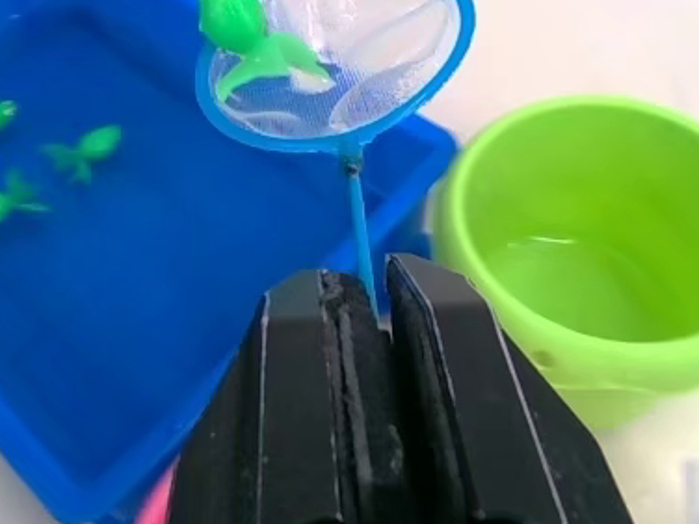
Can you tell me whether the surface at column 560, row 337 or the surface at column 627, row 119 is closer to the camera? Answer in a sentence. The surface at column 560, row 337 is closer.
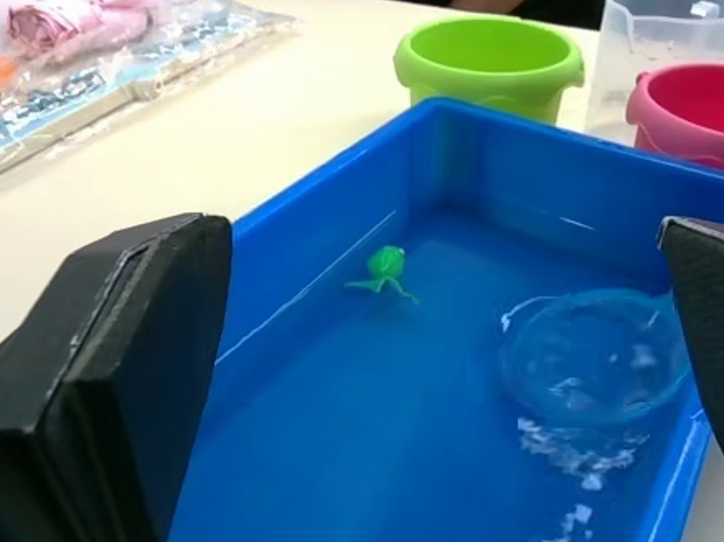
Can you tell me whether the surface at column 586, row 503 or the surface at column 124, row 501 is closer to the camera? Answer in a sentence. The surface at column 124, row 501 is closer.
